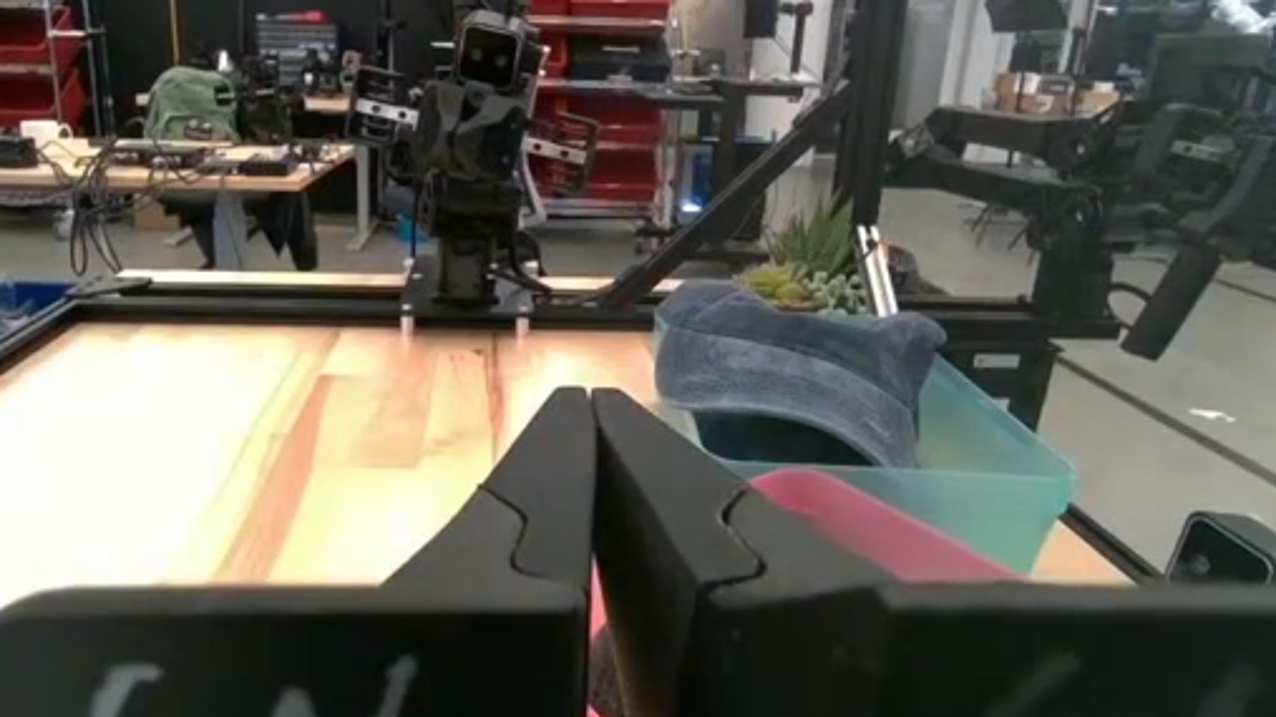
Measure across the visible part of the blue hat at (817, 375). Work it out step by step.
Actual size ≈ 16.3 cm
Edges: (657, 346), (917, 394)
Size in the image = √((917 - 657)² + (394 - 346)²) = 264 px
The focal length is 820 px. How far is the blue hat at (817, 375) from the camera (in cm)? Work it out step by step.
Distance from the camera = focal length × actual size / size in the image = 820 × 16.3 / 264 = 50.6 cm
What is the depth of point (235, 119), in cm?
279.7
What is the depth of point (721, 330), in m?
0.511
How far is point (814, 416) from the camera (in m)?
0.427
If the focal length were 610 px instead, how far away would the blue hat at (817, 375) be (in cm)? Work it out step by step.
Distance from the camera = focal length × actual size / size in the image = 610 × 16.3 / 264 = 37.7 cm
